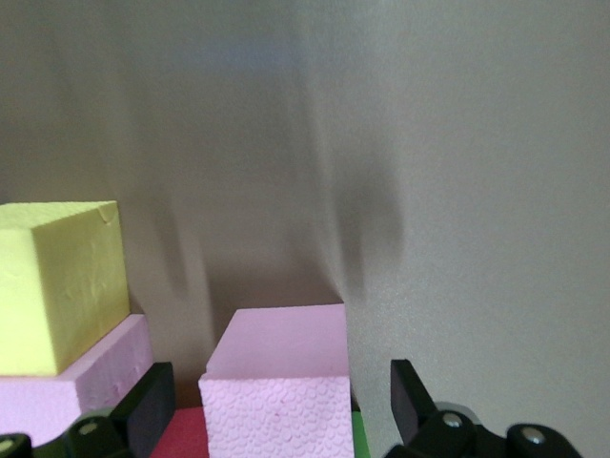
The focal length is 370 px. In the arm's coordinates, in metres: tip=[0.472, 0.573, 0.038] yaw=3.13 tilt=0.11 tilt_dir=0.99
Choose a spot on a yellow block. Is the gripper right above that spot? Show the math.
Yellow block: at (64, 298)
Spot straight below the gripper: (282, 364)
Offset right in the image ≈ -0.090 m
Offset up in the image ≈ 0.034 m
Image right, in the arm's axes = (cos(yaw), sin(yaw)) = (cos(3.13), sin(3.13)) = (-1.000, 0.012)
Image up, in the arm's axes = (-sin(yaw), cos(yaw)) = (-0.012, -1.000)
Move = offset right × image right + offset up × image up = -0.090 × (-1.000, 0.012) + 0.034 × (-0.012, -1.000) = (0.090, -0.035) m
New position = tip + move = (0.472, 0.573) + (0.090, -0.035) = (0.562, 0.538) m
Distance to move = √(0.090² + (-0.035)²) = 0.097 m
Lined up (within 0.02 m)? 0.097 ≥ 0.02, so no
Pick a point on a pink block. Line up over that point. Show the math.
Pink block: at (274, 385)
Spot straight below the gripper: (282, 364)
Offset right in the image ≈ 0.000 m
Offset up in the image ≈ 0.007 m, ignoring height (the point only appears below the landing spot because of the viewpoint)
Image right, in the arm's axes = (cos(yaw), sin(yaw)) = (cos(3.13), sin(3.13)) = (-1.000, 0.012)
Image up, in the arm's axes = (-sin(yaw), cos(yaw)) = (-0.012, -1.000)
Move = offset right × image right + offset up × image up = 0.000 × (-1.000, 0.012) + 0.007 × (-0.012, -1.000) = (0.000, -0.007) m
New position = tip + move = (0.472, 0.573) + (0.000, -0.007) = (0.472, 0.566) m
Distance to move = √(0.000² + (-0.007)²) = 0.007 m
Lined up before the move (within 0.02 m)? 0.007 < 0.02, so yes
